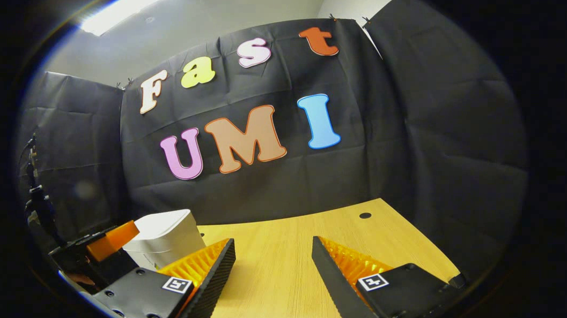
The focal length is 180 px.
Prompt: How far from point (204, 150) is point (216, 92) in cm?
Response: About 37.7cm, straight-line.

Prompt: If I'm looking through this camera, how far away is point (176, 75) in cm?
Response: Depth: 84.8cm.

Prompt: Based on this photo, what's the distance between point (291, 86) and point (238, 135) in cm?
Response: ~38.0cm

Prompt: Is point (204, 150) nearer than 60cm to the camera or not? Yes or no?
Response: no

